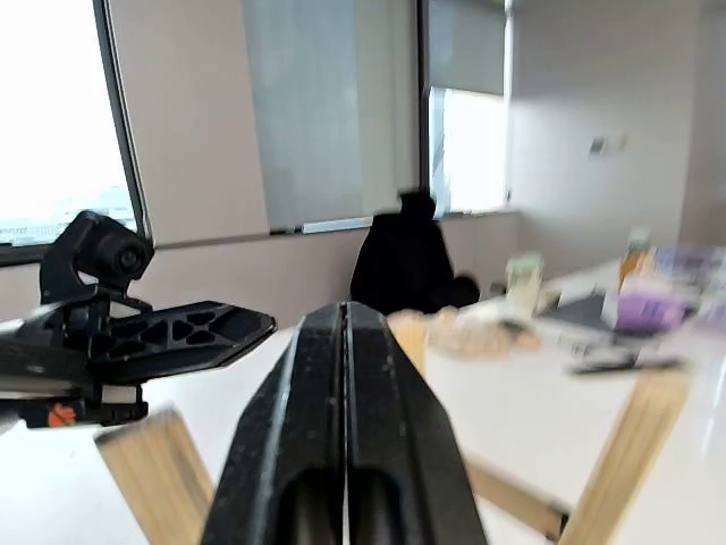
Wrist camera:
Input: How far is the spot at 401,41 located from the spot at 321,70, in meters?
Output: 0.55 meters
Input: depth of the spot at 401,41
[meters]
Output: 1.87 meters
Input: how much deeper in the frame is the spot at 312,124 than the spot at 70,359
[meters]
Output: 1.51 meters
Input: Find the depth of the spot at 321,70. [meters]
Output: 1.66 meters
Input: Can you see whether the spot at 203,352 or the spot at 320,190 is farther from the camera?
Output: the spot at 320,190
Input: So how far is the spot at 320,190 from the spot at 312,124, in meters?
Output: 0.31 meters
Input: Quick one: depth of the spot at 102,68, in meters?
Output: 1.23 meters
